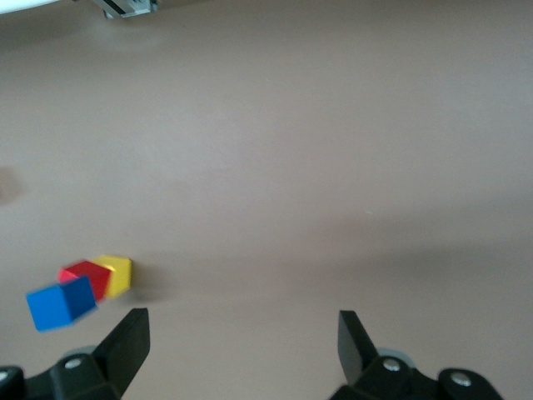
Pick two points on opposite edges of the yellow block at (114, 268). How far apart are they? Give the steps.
Real size: about 6.4 cm
Edge pixels: (109, 255), (123, 291)
Size in pixels = sqrt((123 - 109)^2 + (291 - 255)^2) = 39 px
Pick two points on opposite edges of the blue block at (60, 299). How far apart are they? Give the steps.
Real size: about 5.2 cm
Edge pixels: (56, 284), (68, 324)
Size in pixels = sqrt((68 - 56)^2 + (324 - 284)^2) = 42 px
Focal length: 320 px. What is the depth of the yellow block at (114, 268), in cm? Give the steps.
Depth = focal length * real size / size in pixels = 320 * 6.4 / 39 = 52.5 cm
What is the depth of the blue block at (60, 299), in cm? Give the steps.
Depth = focal length * real size / size in pixels = 320 * 5.2 / 42 = 39.6 cm
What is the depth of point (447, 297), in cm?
48.1
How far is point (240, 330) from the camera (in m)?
0.522
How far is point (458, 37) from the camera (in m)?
0.446
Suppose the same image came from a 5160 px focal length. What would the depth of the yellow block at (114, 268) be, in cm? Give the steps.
Depth = focal length * real size / size in pixels = 5160 * 6.4 / 39 = 846.8 cm
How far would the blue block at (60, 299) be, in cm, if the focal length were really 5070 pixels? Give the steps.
Depth = focal length * real size / size in pixels = 5070 * 5.2 / 42 = 627.7 cm
